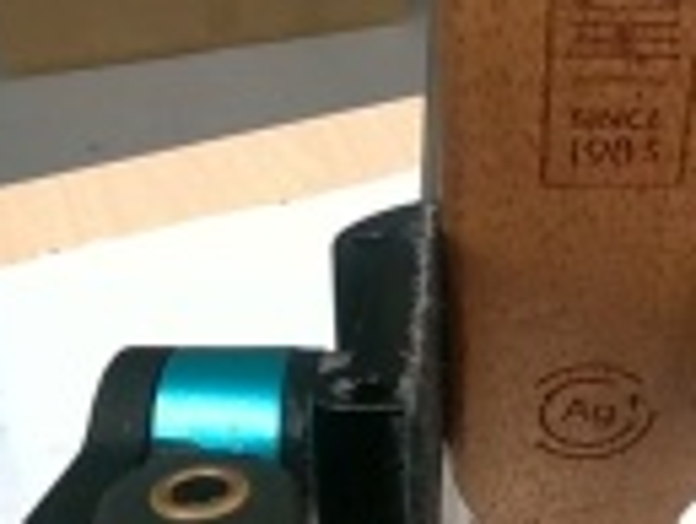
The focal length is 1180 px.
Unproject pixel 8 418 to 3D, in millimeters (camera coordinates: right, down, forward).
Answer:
(-151, 70, 547)

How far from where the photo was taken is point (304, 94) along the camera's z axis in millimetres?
2041

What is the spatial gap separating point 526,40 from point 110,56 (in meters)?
2.110

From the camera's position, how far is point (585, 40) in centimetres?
8.2

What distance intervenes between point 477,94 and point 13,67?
6.867ft

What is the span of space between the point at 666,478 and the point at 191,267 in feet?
1.788

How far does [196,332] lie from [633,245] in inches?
20.14

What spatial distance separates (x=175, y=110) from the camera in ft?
6.540

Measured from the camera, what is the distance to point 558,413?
3.73 inches

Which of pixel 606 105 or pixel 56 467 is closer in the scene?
pixel 606 105

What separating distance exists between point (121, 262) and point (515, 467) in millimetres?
553

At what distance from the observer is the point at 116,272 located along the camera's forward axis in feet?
2.064

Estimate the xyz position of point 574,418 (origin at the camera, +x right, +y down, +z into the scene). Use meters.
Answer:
(0.019, 0.013, 0.095)

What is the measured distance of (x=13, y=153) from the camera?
1896 millimetres

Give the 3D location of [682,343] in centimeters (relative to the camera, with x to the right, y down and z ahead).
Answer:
(2.7, 0.6, 9.1)

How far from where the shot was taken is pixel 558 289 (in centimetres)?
9.0

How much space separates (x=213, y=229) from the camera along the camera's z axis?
0.656 m

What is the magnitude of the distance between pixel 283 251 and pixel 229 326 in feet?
0.213

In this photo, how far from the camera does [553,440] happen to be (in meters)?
0.096
